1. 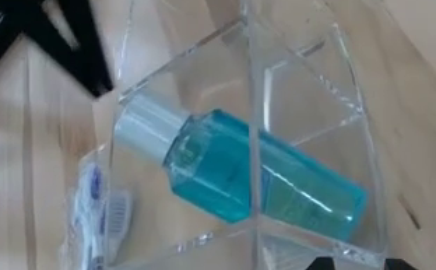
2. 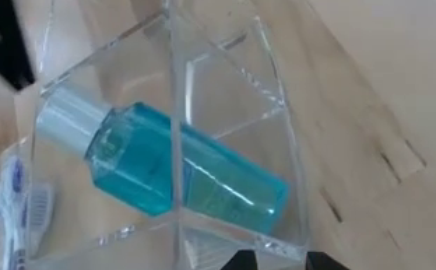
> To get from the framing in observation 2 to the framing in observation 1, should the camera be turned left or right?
left
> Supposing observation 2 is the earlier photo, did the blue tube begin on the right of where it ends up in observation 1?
no
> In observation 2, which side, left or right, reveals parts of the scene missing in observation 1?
right
